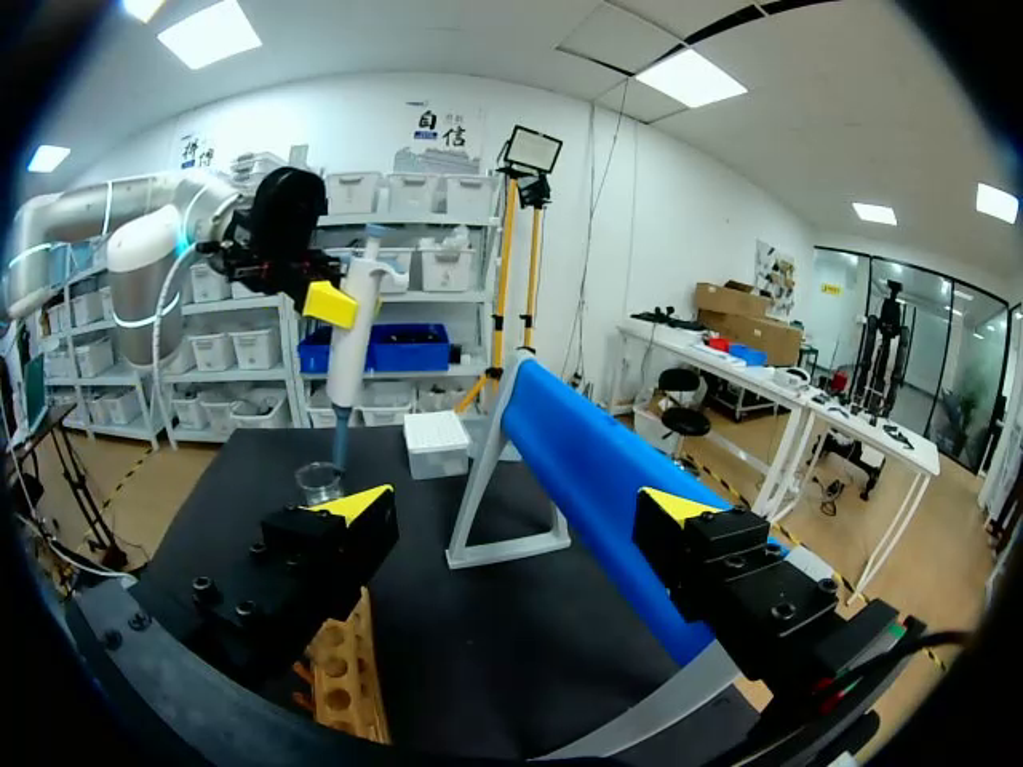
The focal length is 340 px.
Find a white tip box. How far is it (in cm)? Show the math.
Pixel: (435, 443)
Edges: (406, 448), (470, 440)
Span in pixels = √((470 - 406)² + (448 - 440)²) = 64 px
Physical span ≈ 10.7 cm
Depth = focal length × physical span / span in pixels = 340 × 10.7 / 64 = 56.8 cm
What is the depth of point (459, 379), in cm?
228.1
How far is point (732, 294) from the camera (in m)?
2.678
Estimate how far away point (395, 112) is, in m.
1.706
